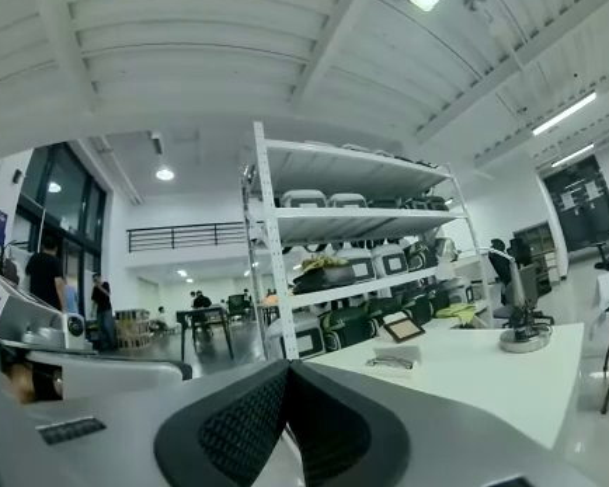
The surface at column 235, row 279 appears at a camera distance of 6.21m.
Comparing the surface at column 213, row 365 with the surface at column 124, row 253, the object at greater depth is the surface at column 124, row 253.
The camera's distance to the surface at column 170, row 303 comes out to 5.56m.
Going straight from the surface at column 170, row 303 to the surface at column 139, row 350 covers 2.27m.
